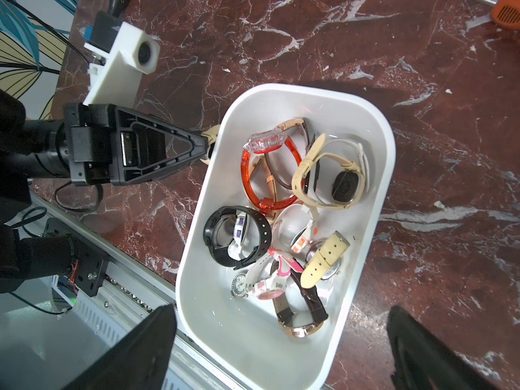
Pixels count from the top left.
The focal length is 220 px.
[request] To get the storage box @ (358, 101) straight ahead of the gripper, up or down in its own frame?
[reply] up
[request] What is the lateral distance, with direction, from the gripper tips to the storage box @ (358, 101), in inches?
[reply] 2.5 inches right
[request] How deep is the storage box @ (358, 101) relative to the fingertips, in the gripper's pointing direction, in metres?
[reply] 0.123 metres
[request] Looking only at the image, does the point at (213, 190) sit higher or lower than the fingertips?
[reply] higher
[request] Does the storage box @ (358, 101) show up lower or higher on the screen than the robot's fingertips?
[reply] higher
